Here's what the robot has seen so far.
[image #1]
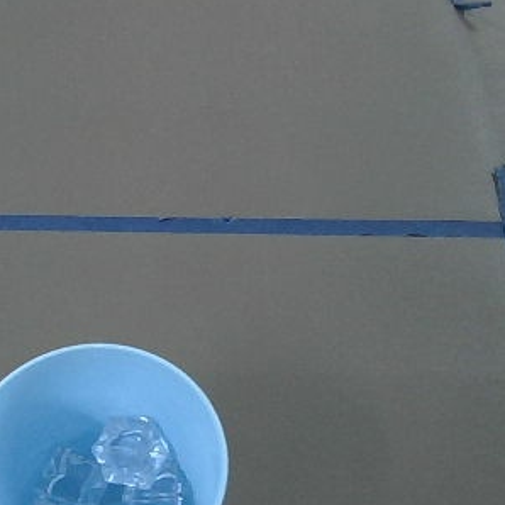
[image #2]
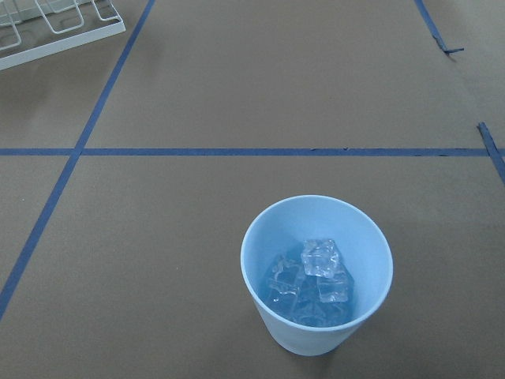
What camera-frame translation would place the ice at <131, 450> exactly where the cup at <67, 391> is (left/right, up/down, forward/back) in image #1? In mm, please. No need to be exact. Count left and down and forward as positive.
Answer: 20, -21, -13
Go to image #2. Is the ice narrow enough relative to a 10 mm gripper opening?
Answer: no
